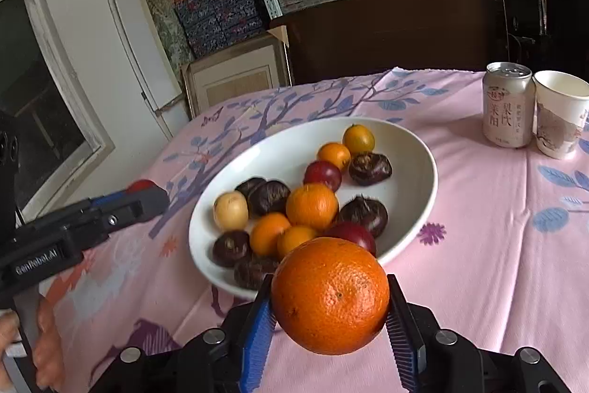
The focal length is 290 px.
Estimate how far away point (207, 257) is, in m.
0.25
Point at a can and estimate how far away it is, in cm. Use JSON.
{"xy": [509, 84], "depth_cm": 24.3}
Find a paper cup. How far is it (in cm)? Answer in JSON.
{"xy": [564, 96], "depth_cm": 19.9}
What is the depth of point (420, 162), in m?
0.27
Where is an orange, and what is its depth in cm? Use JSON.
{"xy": [330, 290], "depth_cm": 9.3}
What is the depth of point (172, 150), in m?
0.55
